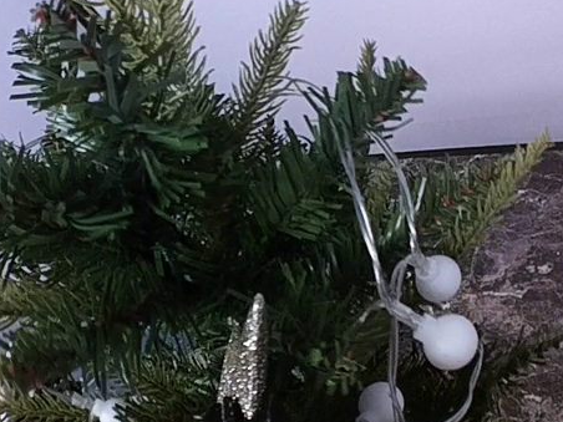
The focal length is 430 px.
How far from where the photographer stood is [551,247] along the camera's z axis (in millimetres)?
378

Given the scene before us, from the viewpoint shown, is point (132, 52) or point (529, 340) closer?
point (132, 52)

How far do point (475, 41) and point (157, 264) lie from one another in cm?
45.8

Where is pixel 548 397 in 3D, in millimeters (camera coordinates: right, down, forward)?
(226, 155, 288)

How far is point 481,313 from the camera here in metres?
0.38

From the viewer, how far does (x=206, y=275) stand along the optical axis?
0.465 ft

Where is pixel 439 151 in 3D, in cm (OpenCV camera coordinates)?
(22.6, -8.4, 58.0)

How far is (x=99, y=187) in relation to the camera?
12.2 centimetres

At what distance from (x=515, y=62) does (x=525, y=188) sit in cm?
14.6

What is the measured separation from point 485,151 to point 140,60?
517mm

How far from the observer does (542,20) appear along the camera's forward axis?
0.37 meters

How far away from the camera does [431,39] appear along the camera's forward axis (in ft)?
1.53

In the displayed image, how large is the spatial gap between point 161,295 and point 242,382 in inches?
2.36

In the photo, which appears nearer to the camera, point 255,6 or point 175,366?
point 175,366

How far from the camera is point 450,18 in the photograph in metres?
0.43

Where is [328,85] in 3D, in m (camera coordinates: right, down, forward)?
(0.071, -0.186, 0.613)

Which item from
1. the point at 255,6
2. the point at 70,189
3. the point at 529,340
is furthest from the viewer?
the point at 255,6

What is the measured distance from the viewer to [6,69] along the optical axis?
2.021 feet

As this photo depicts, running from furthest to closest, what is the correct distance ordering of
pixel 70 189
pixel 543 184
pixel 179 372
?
pixel 543 184 → pixel 179 372 → pixel 70 189

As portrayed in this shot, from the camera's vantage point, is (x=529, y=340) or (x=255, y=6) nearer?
(x=529, y=340)

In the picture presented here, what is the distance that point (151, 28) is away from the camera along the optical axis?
0.12 m

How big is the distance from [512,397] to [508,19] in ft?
1.25
